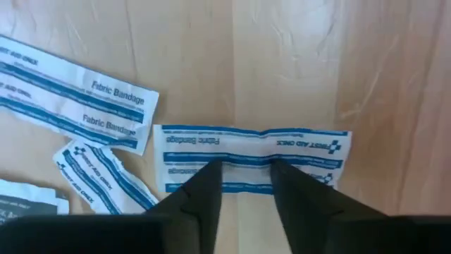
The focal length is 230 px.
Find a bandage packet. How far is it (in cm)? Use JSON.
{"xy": [251, 159], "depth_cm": 9.3}
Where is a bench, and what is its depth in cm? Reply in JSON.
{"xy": [282, 63], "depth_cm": 8.1}
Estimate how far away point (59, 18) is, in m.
0.08
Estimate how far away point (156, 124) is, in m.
0.09
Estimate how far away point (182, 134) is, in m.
0.09
